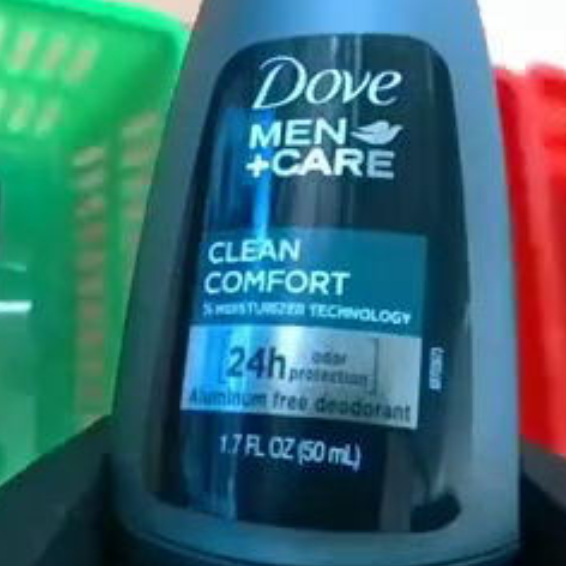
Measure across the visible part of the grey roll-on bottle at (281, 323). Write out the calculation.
Real size ≈ 4.4 cm
Edge pixels: (128, 323), (512, 323)
Size in pixels = 512 - 128 = 384 px
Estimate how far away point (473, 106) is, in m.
0.09
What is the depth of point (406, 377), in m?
0.08
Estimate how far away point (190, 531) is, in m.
0.08
